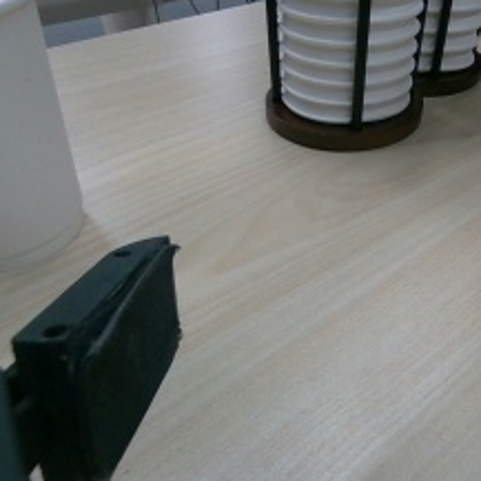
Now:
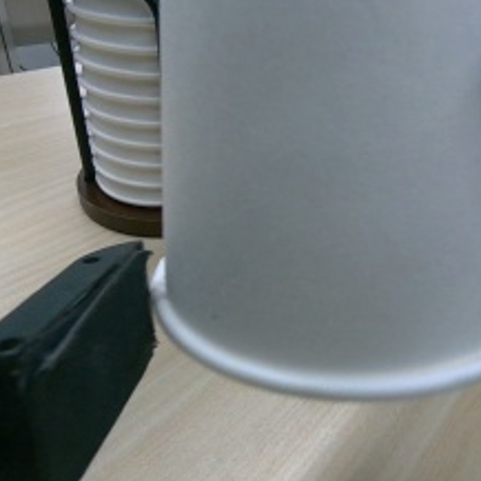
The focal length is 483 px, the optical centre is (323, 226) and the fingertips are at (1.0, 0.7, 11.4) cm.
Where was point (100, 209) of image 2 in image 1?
[291, 125]
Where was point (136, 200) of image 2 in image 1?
[321, 117]
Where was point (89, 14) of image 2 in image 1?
out of view
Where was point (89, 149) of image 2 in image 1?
[278, 73]
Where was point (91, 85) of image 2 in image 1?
[291, 9]
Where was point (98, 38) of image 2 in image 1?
out of view
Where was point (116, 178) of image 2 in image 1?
[306, 97]
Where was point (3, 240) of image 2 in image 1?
[203, 152]
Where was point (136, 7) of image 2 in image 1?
out of view
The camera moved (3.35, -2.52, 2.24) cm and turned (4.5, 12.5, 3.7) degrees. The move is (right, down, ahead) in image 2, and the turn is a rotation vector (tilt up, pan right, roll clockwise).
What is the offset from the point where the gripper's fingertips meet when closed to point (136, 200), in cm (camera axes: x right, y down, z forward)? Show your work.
Match in image 1: (321, 117)
Lens distortion: small
Corrected for the turn = (321, 117) rotated by (-4.5, -12.5, -3.7) degrees = (209, 158)
Parallax in x = 209 − 136 = 73 px
Pixels from centre = 209 − 323 = -114 px
Depth = (focal length × move right − pixels from centre × move ahead) / parallax = (483 × 3.35 − (-114) × 2.24) / 73 = (1618.05 − (-255.36)) / 73 = 1873.41 / 73 = 25.7 cm
Right of the camera = (x − centre x) × depth / focal length = (136 − 323) × 25.7 / 483 = -10.0 cm
Down from the camera = (y − centre y) × depth / focal length = (200 − 226) × 25.7 / 483 = -1.4 cm
From the fingertips = (right, down, depth) − fingertips = (-10.0, -1.4, 25.7) − (1.0, 0.7, 11.4) = (-11.0, -2.1, 14.3) cm
Would the fingertips close on that exact spot? no
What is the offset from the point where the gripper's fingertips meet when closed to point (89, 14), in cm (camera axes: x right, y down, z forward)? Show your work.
Match in image 1: out of view, so can't triangulate
Depth by eye ≈ 21.8 cm
Right of the camera ≈ -10.7 cm
Down from the camera ≈ -9.7 cm
From the fingertips = (right, down, depth) − fingertips = (-10.7, -9.7, 21.8) − (1.0, 0.7, 11.4) = (-11.7, -10.4, 10.4) cm
Would the fingertips close on that exact spot? no
